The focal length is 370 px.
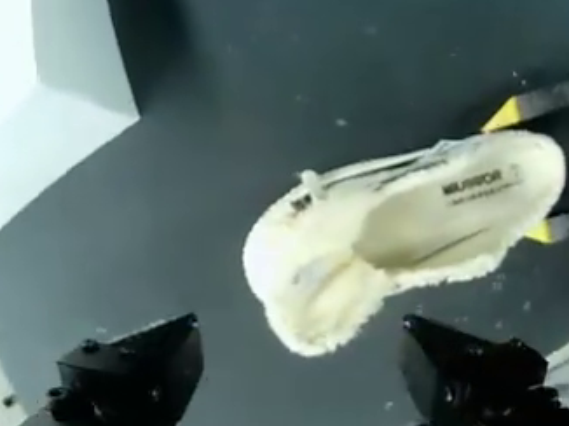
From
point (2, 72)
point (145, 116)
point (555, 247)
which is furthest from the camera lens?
point (145, 116)

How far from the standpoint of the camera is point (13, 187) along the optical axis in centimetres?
30.6

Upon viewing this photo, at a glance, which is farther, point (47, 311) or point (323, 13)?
point (47, 311)

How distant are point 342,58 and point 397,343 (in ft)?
0.833

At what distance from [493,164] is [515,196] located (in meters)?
0.031

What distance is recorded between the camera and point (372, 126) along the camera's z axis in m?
0.297

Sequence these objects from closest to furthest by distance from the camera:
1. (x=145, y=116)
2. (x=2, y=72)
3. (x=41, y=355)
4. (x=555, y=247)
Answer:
(x=2, y=72) → (x=555, y=247) → (x=145, y=116) → (x=41, y=355)

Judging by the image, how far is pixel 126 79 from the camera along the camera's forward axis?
0.335 metres

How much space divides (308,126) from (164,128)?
13.5cm

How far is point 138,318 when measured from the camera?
34.3 cm

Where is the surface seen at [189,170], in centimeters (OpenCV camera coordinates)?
(-8.6, -3.8, 32.6)

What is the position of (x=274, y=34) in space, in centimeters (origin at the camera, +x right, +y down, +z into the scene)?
(-1.0, -16.2, 30.8)

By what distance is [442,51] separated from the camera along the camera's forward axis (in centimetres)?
28.2

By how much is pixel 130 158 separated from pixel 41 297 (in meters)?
0.216

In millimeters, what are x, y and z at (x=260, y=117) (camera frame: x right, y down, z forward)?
(-21, -82, 313)

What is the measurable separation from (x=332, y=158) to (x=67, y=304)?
1.087 ft

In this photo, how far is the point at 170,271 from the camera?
0.334 meters

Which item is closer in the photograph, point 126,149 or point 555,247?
point 555,247

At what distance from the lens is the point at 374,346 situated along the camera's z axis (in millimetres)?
304

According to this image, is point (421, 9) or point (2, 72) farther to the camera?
point (421, 9)

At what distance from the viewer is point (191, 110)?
324 millimetres

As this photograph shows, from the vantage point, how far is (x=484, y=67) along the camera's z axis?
10.84 inches

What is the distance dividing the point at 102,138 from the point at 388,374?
0.350 m
